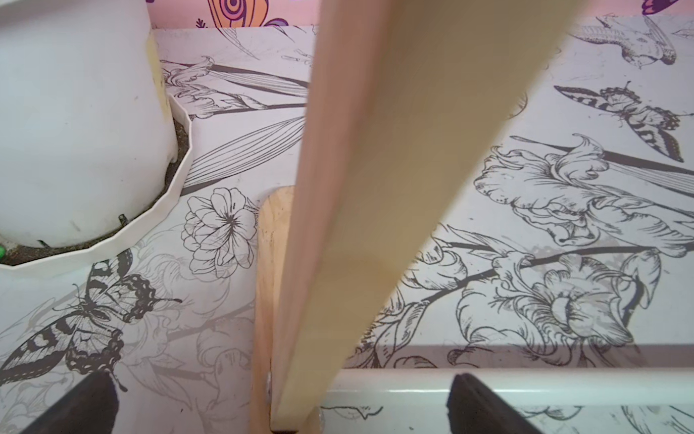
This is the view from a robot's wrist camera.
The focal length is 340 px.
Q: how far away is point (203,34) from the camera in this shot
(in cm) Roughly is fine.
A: 33 cm
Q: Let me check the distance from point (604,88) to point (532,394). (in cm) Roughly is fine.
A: 28 cm
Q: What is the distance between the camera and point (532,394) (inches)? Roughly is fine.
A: 7 in
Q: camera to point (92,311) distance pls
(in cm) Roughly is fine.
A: 16 cm
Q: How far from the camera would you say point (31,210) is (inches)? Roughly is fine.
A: 6 in
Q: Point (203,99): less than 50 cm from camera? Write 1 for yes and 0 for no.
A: 1
